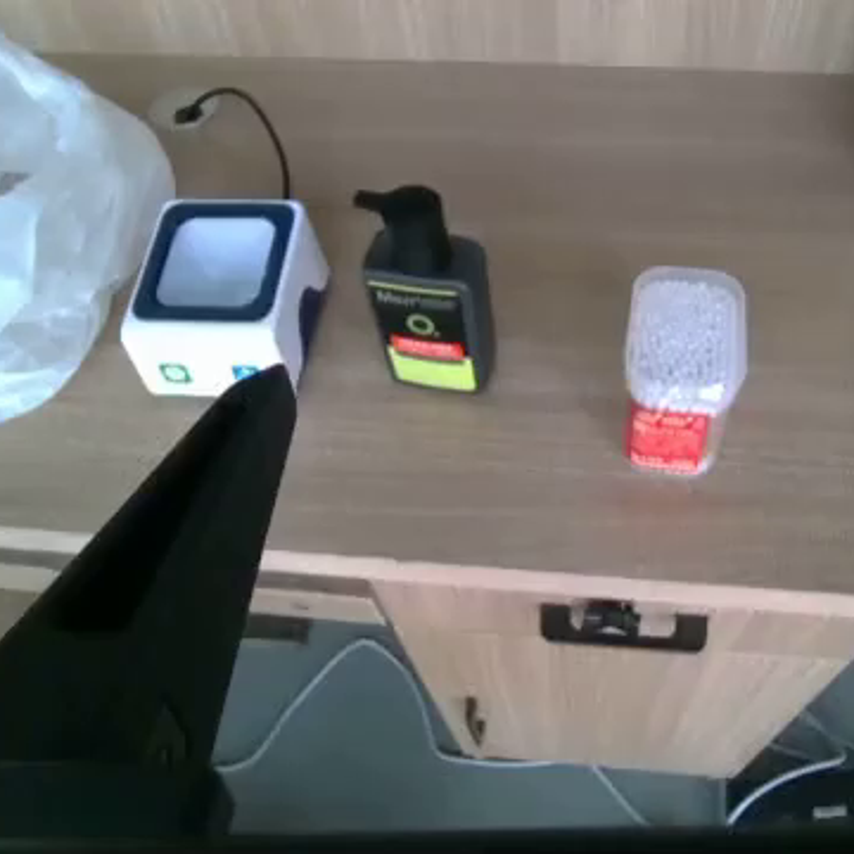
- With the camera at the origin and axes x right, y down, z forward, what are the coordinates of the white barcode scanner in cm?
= (-18.5, -7.0, 45.3)
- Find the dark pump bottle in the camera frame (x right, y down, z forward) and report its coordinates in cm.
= (-6.2, -6.0, 41.9)
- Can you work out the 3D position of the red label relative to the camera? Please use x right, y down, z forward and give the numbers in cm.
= (7.2, 1.0, 41.4)
